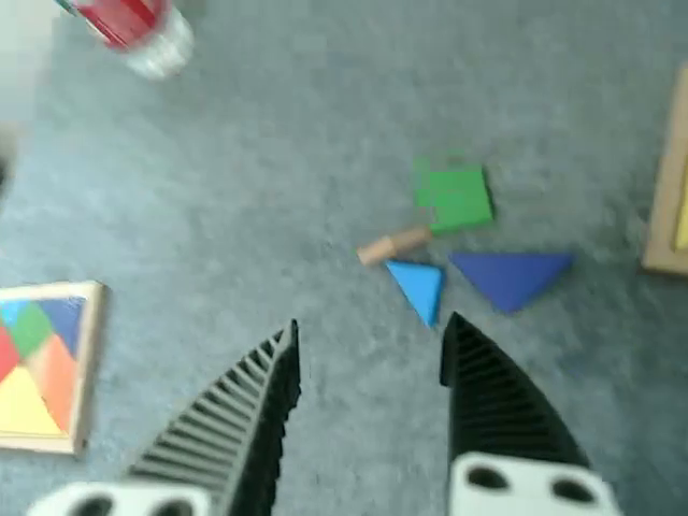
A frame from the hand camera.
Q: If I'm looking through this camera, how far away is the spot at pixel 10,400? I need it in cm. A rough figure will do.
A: around 35 centimetres
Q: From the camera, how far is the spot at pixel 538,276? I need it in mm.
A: around 260 millimetres
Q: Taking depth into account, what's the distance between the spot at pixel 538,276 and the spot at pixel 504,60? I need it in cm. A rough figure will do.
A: around 14 centimetres
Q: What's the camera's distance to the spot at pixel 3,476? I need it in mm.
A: around 349 millimetres
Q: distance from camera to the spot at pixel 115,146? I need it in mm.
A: around 397 millimetres
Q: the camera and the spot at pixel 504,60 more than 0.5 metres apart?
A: nope
